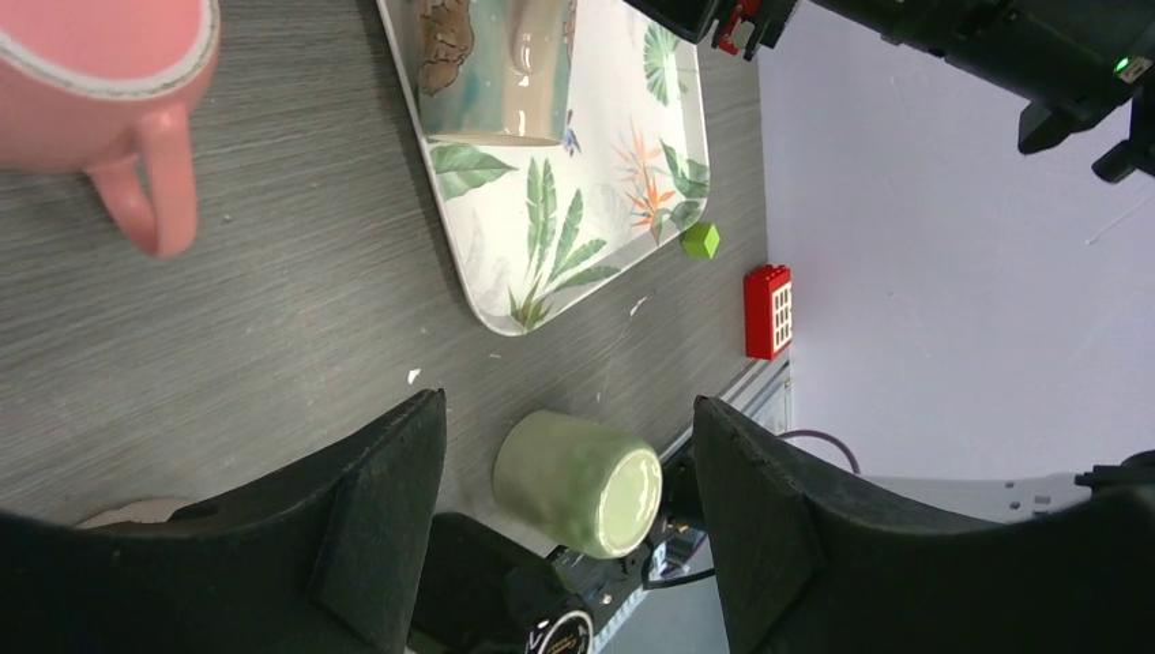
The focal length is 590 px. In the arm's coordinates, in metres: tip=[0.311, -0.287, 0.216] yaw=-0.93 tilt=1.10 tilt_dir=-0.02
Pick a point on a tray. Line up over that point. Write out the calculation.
Tray: pixel (559, 214)
Going straight down, the gripper lands at: (244, 341)
Error right in the picture ≈ 0.211 m
Error up in the picture ≈ 0.074 m
Picture right, in the arm's axes = (cos(yaw), sin(yaw)) = (cos(-0.93), sin(-0.93)) = (0.598, -0.802)
Picture up, in the arm's axes = (-sin(yaw), cos(yaw)) = (0.802, 0.598)
Move = error right · picture right + error up · picture up = 0.211 · (0.598, -0.802) + 0.074 · (0.802, 0.598) = (0.186, -0.125) m
New position = tip + move = (0.311, -0.287) + (0.186, -0.125) = (0.497, -0.412) m
Length of the move = √(0.186² + (-0.125)²) = 0.224 m
Lined up before moving (within 0.02 m)? 0.224 ≥ 0.02, so no
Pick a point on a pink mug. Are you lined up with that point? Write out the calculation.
Pink mug: pixel (106, 60)
Going straight down, the gripper lands at: (244, 341)
Error right in the picture ≈ -0.070 m
Error up in the picture ≈ 0.086 m
Picture right, in the arm's axes = (cos(yaw), sin(yaw)) = (cos(-0.93), sin(-0.93)) = (0.598, -0.802)
Picture up, in the arm's axes = (-sin(yaw), cos(yaw)) = (0.802, 0.598)
Move = error right · picture right + error up · picture up = -0.070 · (0.598, -0.802) + 0.086 · (0.802, 0.598) = (0.027, 0.108) m
New position = tip + move = (0.311, -0.287) + (0.027, 0.108) = (0.338, -0.179) m
Length of the move = √(0.027² + 0.108²) = 0.111 m
Lined up (within 0.02 m)? 0.111 ≥ 0.02, so no
